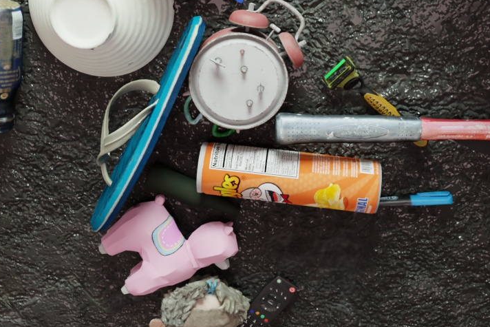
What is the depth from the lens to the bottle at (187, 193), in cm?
79.3
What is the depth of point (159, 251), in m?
0.765
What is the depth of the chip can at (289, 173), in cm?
75.4
